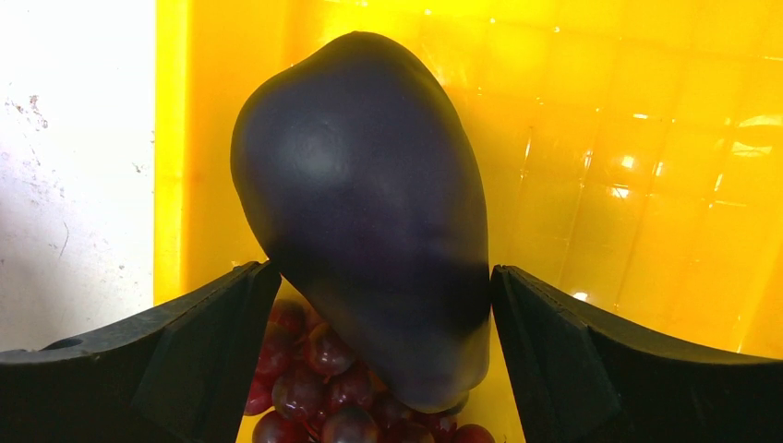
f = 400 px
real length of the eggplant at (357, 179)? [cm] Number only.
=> 12
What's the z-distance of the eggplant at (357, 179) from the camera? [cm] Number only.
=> 10
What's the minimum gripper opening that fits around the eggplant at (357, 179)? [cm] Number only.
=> 7
